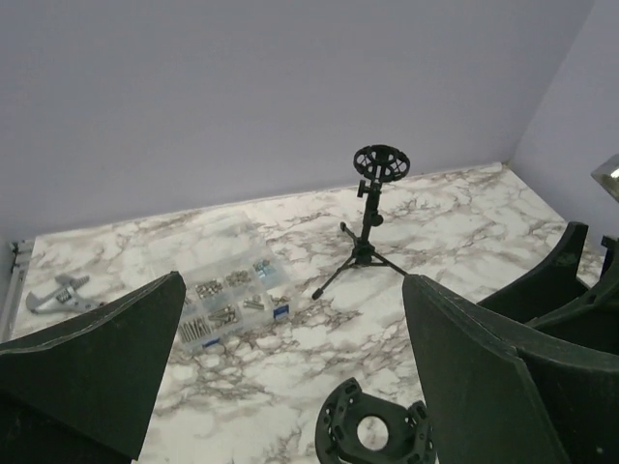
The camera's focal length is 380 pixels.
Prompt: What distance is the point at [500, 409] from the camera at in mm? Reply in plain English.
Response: That's 74 millimetres.

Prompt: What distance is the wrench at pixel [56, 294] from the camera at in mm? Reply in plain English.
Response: That's 625 millimetres.

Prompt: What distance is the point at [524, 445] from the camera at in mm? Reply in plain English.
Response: That's 69 millimetres.

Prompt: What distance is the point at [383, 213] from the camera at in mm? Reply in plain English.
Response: That's 837 millimetres.

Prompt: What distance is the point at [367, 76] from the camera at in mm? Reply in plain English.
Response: That's 720 millimetres.

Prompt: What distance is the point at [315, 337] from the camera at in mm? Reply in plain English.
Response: That's 616 millimetres.

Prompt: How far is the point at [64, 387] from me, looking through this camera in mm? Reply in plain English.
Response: Estimated at 77 millimetres.

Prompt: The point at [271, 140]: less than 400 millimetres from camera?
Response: no

